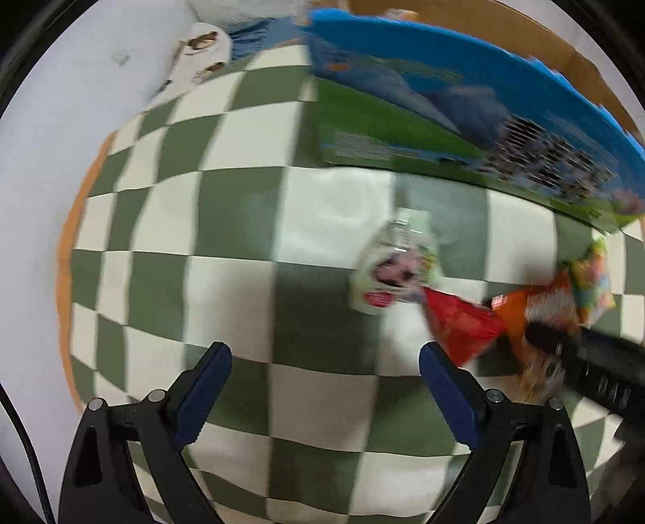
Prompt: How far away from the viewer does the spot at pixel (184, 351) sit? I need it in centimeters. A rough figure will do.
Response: 18 cm

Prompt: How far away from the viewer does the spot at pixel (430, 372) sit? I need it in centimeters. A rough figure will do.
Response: 10 cm

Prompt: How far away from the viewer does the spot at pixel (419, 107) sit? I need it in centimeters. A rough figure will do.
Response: 9 cm

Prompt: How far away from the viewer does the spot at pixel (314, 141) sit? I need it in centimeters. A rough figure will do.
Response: 18 cm

